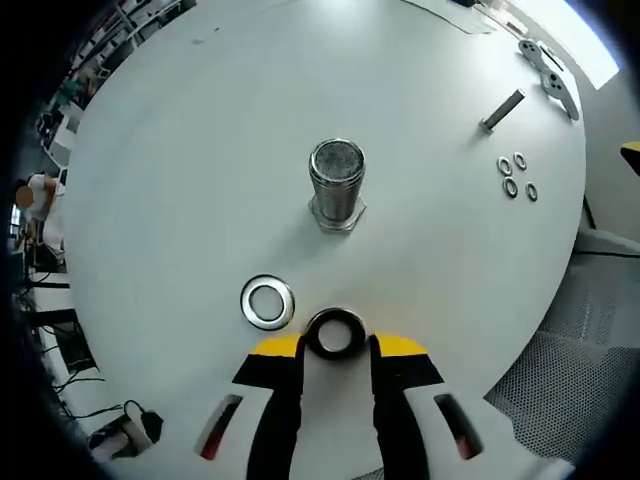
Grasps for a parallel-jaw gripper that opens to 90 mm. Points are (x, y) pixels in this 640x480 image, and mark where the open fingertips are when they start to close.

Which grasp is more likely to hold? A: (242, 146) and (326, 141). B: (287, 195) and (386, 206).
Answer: B

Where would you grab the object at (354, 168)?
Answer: [[280, 220], [385, 161]]

